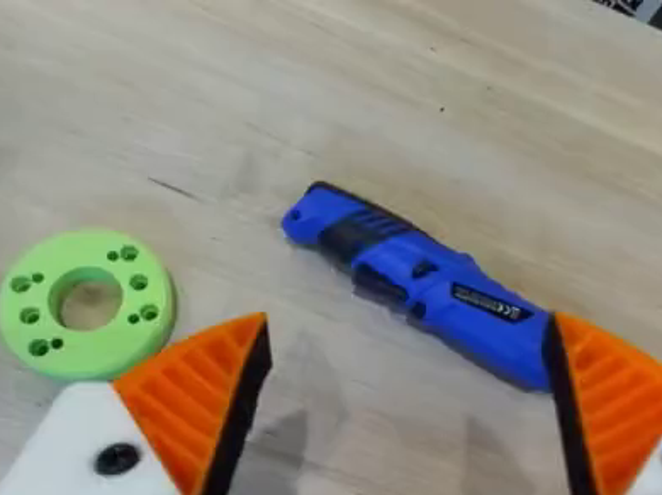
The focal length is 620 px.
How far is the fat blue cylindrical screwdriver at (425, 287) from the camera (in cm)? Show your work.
Physical size ≈ 5.1 cm
Edge pixels: (406, 319), (450, 248)
Apparent size = √((450 - 406)² + (319 - 248)²) = 84 px
Depth = focal length · physical size / apparent size = 620 · 5.1 / 84 = 37.6 cm
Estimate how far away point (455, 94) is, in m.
0.48
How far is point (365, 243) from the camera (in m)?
0.38
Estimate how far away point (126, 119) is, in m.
0.41
